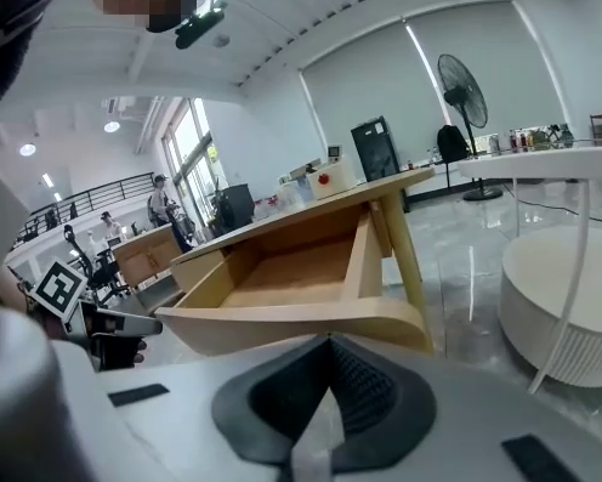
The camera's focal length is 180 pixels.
Distance, pixel (246, 177) to pixel (476, 188)?
1. 3.9 meters
2. 6.6 meters
1. 3.9 meters
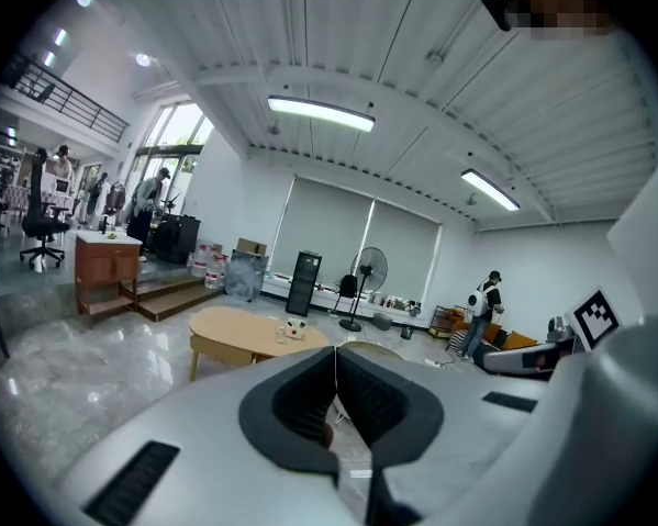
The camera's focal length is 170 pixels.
Distance, pixel (345, 288) to pixel (365, 126)?
1. 1.7 meters
2. 2.8 meters
2. 2.8 meters
